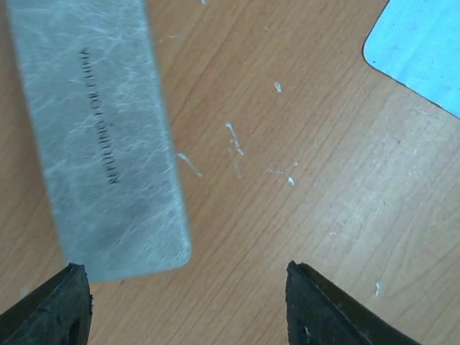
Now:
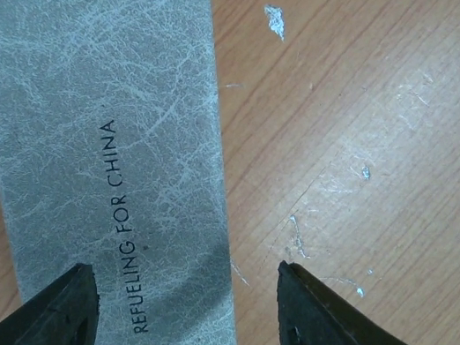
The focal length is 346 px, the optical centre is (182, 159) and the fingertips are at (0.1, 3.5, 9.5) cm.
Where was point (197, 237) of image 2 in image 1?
[143, 114]
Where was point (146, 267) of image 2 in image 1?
[114, 137]
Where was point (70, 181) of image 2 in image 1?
[66, 85]
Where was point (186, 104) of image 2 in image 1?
[126, 33]
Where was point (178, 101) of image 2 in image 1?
[121, 32]
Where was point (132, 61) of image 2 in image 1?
[94, 12]
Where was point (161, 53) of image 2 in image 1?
[110, 6]
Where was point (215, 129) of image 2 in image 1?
[146, 46]
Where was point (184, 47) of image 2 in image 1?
[122, 1]
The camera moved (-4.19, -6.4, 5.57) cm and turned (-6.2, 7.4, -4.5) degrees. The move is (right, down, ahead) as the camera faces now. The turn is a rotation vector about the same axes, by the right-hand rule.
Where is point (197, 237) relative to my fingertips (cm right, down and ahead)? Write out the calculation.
Match in image 1: (143, 114)
Lens distortion: small
Without the rotation = (143, 114) rotated by (6.2, -7.4, 4.5) degrees = (101, 69)
Shift in y = 69 − 237 = -168 px
Pixels from centre = 69 − 159 = -90 px
Depth = (focal length × move down − pixels from centre × move ahead) ÷ shift = (346 × (-6.4) − (-90) × 5.57) ÷ (-168) = (-2214.4 − (-501.3)) ÷ (-168) = -1713.1 ÷ (-168) = 10.2 cm
Right of the camera = (x − centre x) × depth ÷ focal length = (197 − 182) × 10.2 ÷ 346 = 0.4 cm
Down from the camera = (y − centre y) × depth ÷ focal length = (237 − 159) × 10.2 ÷ 346 = 2.3 cm
From the fingertips = (right, down, depth) − fingertips = (0.4, 2.3, 10.2) − (0.1, 3.5, 9.5) = (0.3, -1.2, 0.7) cm
Between the fingers? maybe
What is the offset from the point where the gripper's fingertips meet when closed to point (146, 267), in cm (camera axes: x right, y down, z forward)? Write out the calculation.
Match in image 1: (114, 137)
Lens distortion: small
Without the rotation = (114, 137) rotated by (6.2, -7.4, 4.5) degrees = (68, 90)
Shift in y = 90 − 267 = -177 px
Pixels from centre = 90 − 159 = -69 px
Depth = (focal length × move down − pixels from centre × move ahead) ÷ shift = (346 × (-6.4) − (-69) × 5.57) ÷ (-177) = (-2214.4 − (-384.33)) ÷ (-177) = -1830.07 ÷ (-177) = 10.3 cm
Right of the camera = (x − centre x) × depth ÷ focal length = (146 − 182) × 10.3 ÷ 346 = -1.1 cm
Down from the camera = (y − centre y) × depth ÷ focal length = (267 − 159) × 10.3 ÷ 346 = 3.2 cm
From the fingertips = (right, down, depth) − fingertips = (-1.1, 3.2, 10.3) − (0.1, 3.5, 9.5) = (-1.2, -0.3, 0.8) cm
Between the fingers? maybe
